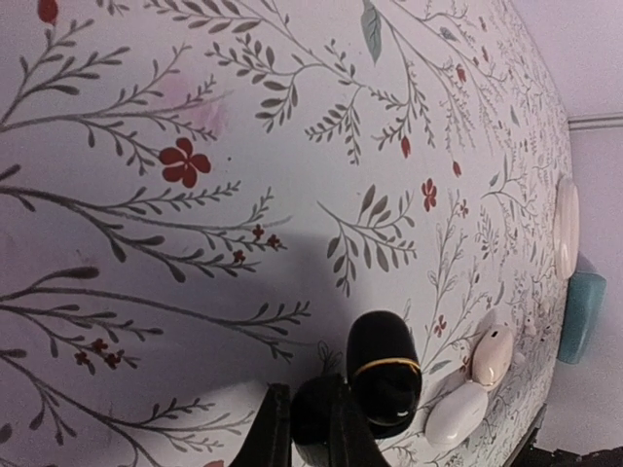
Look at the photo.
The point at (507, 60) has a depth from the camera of twenty-eight centimetres.
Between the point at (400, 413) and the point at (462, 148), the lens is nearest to the point at (400, 413).
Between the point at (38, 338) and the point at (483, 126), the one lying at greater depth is the point at (483, 126).
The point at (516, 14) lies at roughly thirty-five centimetres from the camera.
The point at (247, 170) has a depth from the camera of ten centimetres.
